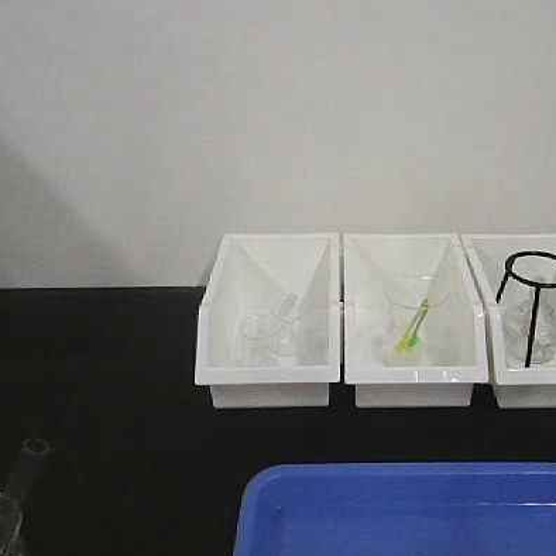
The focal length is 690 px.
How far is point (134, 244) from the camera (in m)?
0.99
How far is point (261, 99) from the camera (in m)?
0.91
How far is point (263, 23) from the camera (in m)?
0.87
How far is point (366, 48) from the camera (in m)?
0.89
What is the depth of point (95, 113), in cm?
91.7
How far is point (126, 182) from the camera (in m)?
0.95
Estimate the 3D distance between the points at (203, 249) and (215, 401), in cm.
28.0
